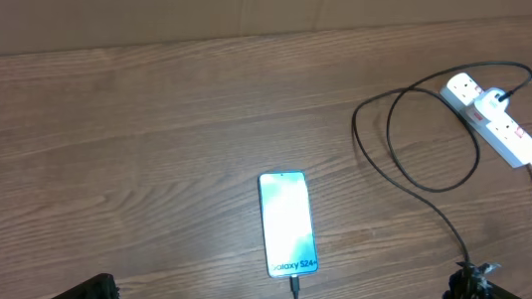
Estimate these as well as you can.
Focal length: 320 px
distance camera to the white plug at (x=475, y=102) - 568 mm
distance camera to the phone - 493 mm
the phone length estimate - 157 mm
the phone measured width - 74 mm
